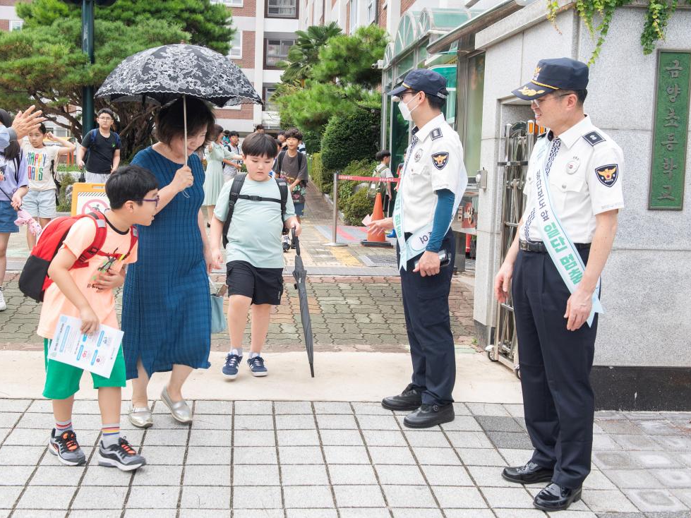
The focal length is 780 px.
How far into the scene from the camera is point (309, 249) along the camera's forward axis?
12.0 m

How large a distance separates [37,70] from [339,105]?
7.73 metres

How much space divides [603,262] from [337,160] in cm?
1731

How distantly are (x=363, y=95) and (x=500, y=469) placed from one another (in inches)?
664

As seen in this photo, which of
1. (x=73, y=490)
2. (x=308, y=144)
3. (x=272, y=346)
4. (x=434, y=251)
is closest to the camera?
(x=73, y=490)

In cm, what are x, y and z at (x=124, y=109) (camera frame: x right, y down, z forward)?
(-688, -465, 2419)

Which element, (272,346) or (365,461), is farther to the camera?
(272,346)

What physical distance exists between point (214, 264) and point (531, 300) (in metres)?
2.09

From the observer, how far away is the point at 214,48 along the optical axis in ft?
98.7

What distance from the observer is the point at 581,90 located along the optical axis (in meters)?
3.52

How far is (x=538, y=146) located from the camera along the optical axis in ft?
12.3

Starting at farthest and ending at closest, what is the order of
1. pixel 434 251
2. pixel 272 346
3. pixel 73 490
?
1. pixel 272 346
2. pixel 434 251
3. pixel 73 490

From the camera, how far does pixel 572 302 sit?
3.38m

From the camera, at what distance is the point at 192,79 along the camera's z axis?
3.98m

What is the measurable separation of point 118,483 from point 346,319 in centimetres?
388

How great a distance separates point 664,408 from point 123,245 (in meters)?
3.49

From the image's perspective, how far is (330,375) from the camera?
5394 mm

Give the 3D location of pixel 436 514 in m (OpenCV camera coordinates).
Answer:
(0.40, 1.12, 3.41)

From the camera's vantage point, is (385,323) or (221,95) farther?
(385,323)

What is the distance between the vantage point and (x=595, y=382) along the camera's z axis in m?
4.92

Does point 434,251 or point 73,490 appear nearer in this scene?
point 73,490

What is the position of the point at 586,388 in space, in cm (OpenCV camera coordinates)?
(110, 59, 356)

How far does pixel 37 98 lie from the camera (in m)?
21.2
